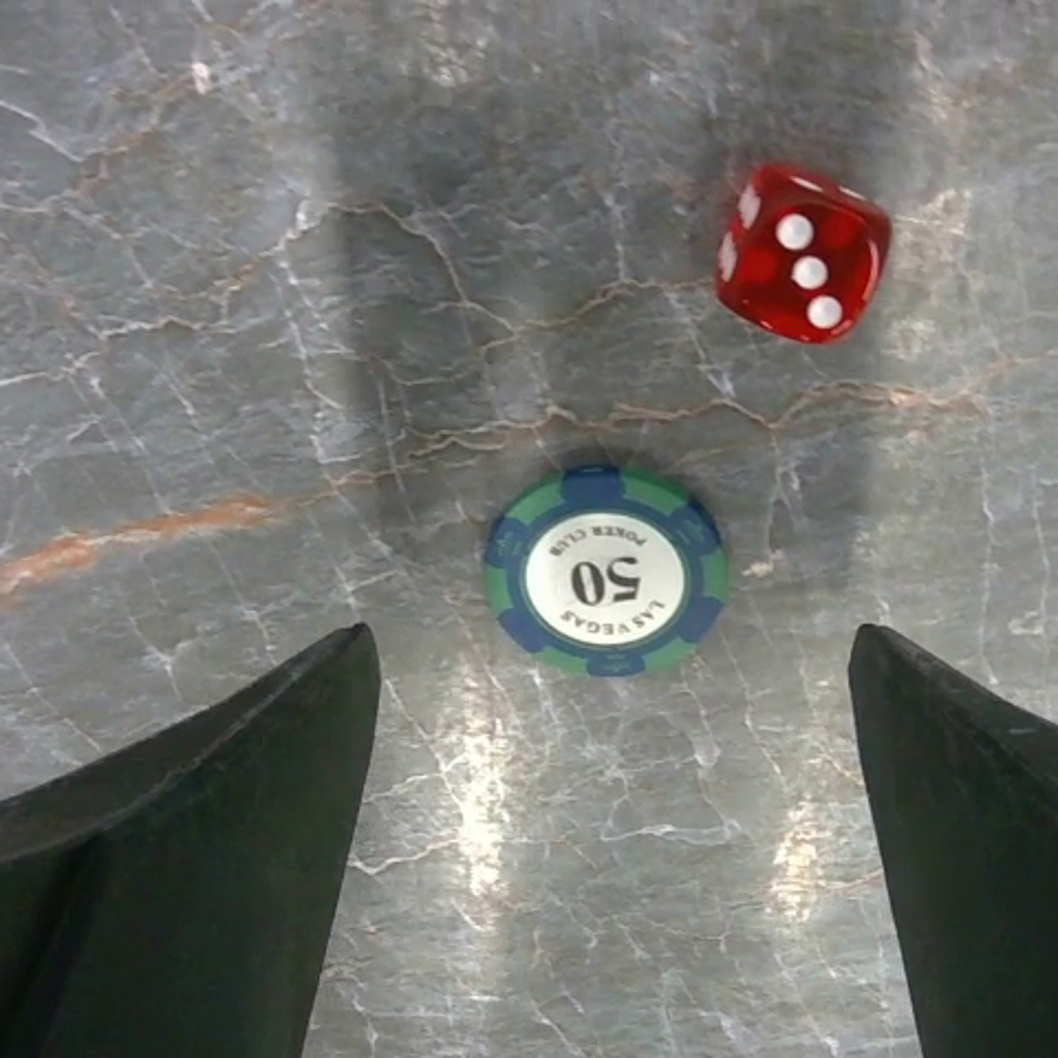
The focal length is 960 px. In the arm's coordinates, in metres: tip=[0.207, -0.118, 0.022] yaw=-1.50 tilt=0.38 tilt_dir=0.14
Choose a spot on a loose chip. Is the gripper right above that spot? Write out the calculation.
Loose chip: at (607, 569)
Going straight down, the gripper lands at: (615, 610)
Gap right in the picture ≈ -0.001 m
Gap up in the picture ≈ 0.008 m
Picture right, in the arm's axes = (cos(yaw), sin(yaw)) = (cos(-1.50), sin(-1.50)) = (0.071, -0.997)
Picture up, in the arm's axes = (-sin(yaw), cos(yaw)) = (0.997, 0.071)
Move = gap right × picture right + gap up × picture up = -0.001 × (0.071, -0.997) + 0.008 × (0.997, 0.071) = (0.008, 0.002) m
New position = tip + move = (0.207, -0.118) + (0.008, 0.002) = (0.215, -0.116) m
Distance to move = √(0.008² + 0.002²) = 0.008 m
Lined up (within 0.02 m)? 0.008 < 0.02, so yes
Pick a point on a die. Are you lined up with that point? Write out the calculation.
Die: at (801, 247)
Going straight down, the gripper lands at: (615, 610)
Gap right in the picture ≈ 0.024 m
Gap up in the picture ≈ 0.063 m
Picture right, in the arm's axes = (cos(yaw), sin(yaw)) = (cos(-1.50), sin(-1.50)) = (0.071, -0.997)
Picture up, in the arm's axes = (-sin(yaw), cos(yaw)) = (0.997, 0.071)
Move = gap right × picture right + gap up × picture up = 0.024 × (0.071, -0.997) + 0.063 × (0.997, 0.071) = (0.065, -0.019) m
New position = tip + move = (0.207, -0.118) + (0.065, -0.019) = (0.272, -0.137) m
Distance to move = √(0.065² + (-0.019)²) = 0.068 m
Lined up (within 0.02 m)? 0.068 ≥ 0.02, so no
